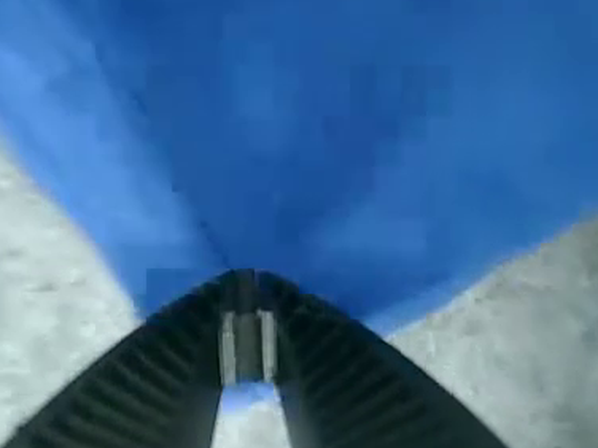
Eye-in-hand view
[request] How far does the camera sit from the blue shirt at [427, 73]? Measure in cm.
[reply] It's 14.2 cm away.
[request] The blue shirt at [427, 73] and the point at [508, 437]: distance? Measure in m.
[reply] Straight line: 0.114 m.
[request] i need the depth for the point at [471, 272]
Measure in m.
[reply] Somewhere near 0.154 m.
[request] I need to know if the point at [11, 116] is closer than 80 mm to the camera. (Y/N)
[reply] N.
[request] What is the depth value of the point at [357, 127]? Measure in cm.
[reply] That's 14.5 cm.
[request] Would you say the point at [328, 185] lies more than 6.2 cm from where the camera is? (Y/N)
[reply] Y.
